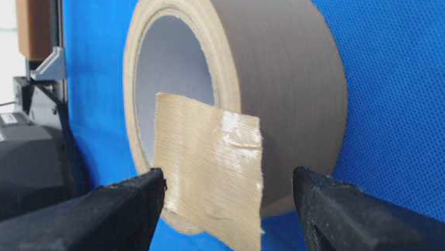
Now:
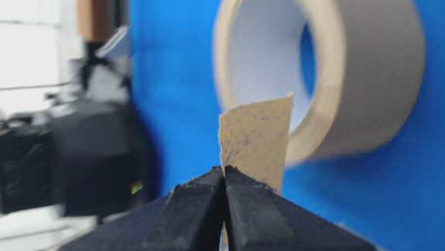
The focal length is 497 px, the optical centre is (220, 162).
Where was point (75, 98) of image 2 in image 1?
[17, 119]
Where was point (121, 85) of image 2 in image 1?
[59, 109]
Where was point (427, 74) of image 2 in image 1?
[349, 129]
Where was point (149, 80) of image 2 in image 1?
[84, 106]
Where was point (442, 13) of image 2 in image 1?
[364, 58]
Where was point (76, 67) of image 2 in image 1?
[18, 87]
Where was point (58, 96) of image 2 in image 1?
[0, 117]
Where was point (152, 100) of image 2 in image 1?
[88, 128]
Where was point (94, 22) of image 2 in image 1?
[32, 40]
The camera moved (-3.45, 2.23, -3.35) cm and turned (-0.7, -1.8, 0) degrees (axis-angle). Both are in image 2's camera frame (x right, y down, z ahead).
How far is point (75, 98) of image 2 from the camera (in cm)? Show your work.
In image 1: (17, 119)
Lens distortion: small
Without the rotation = (17, 119) rotated by (0.7, 1.8, 0) degrees = (35, 113)
Disparity in x = 35 - 75 = -40 px
Pixels from centre = 35 - 220 = -185 px
Depth = (focal length × move right - pixels from centre × move ahead) / disparity = (497 × (-3.45) - (-185) × (-3.35)) / (-40) = (-1714.65 - 619.75) / (-40) = -2334.4 / (-40) = 58.4 cm
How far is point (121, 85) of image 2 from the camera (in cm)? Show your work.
In image 1: (59, 109)
Lens distortion: small
Without the rotation = (59, 109) rotated by (0.7, 1.8, 0) degrees = (76, 103)
Disparity in x = 76 - 121 = -45 px
Pixels from centre = 76 - 220 = -144 px
Depth = (focal length × move right - pixels from centre × move ahead) / disparity = (497 × (-3.45) - (-144) × (-3.35)) / (-45) = (-1714.65 - 482.4) / (-45) = -2197.05 / (-45) = 48.8 cm
